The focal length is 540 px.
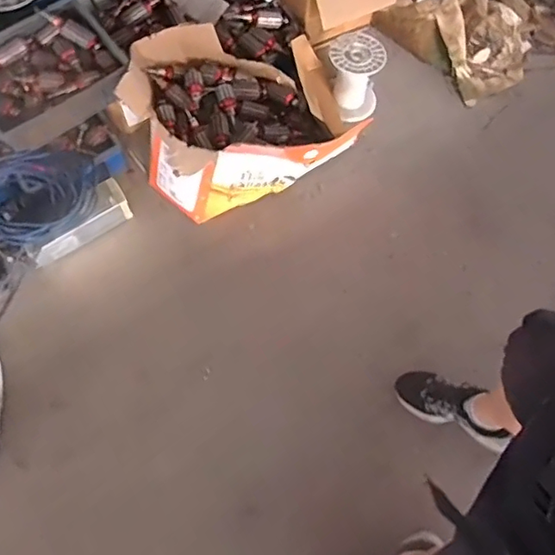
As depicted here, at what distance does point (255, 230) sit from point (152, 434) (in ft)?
1.958

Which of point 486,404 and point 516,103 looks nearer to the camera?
point 486,404

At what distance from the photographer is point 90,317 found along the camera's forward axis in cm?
146.1

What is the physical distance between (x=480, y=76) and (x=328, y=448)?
1.359m

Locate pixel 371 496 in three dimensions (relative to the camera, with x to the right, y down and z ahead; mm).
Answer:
(218, 488, 1409)

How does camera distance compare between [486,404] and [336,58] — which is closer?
[486,404]

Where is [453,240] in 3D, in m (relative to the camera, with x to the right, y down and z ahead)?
(0.591, -0.140, 1.822)

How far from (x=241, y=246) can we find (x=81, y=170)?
509mm

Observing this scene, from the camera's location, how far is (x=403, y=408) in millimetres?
1463

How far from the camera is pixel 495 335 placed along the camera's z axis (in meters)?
1.449

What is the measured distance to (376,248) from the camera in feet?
5.121

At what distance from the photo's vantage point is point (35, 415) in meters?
1.427

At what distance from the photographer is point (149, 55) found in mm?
1522

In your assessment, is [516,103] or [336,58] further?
[516,103]

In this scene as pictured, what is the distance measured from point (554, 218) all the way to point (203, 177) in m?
1.290

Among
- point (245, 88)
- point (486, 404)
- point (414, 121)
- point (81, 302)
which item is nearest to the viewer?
point (486, 404)

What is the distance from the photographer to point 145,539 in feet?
4.634

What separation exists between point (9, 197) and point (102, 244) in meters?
0.309

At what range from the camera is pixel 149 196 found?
1.663 meters

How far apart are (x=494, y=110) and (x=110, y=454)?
1.653 meters

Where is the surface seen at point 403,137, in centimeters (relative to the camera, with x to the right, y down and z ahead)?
(45.4, -50.8, 186.8)

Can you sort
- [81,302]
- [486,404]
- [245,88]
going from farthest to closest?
[245,88], [81,302], [486,404]

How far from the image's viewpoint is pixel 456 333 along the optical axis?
147.0 centimetres
